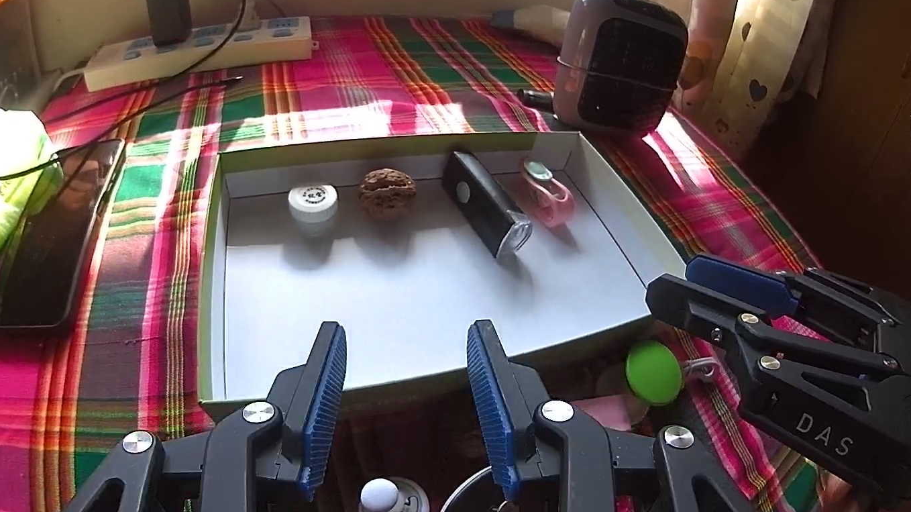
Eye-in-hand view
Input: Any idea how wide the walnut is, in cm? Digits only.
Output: 3.2
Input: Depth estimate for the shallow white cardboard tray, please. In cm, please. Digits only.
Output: 21.0
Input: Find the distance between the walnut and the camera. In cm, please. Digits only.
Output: 22.4
